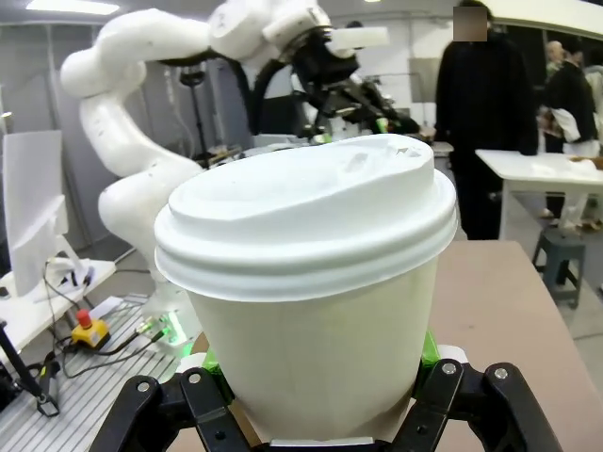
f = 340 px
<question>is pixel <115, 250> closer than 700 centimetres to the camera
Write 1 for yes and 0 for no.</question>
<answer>1</answer>
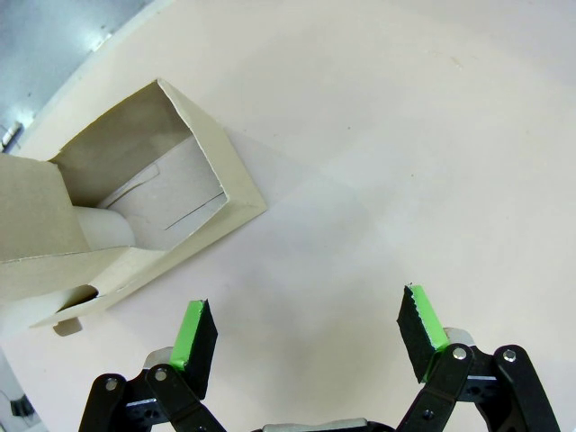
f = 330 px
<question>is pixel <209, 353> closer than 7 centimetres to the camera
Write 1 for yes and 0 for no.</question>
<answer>0</answer>
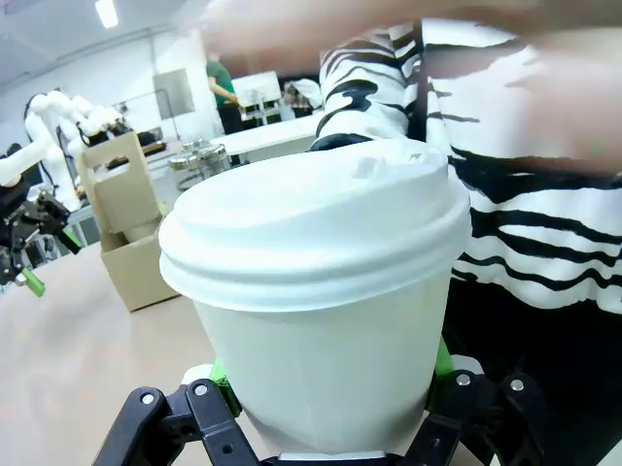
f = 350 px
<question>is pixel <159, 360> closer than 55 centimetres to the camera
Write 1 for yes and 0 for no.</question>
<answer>1</answer>
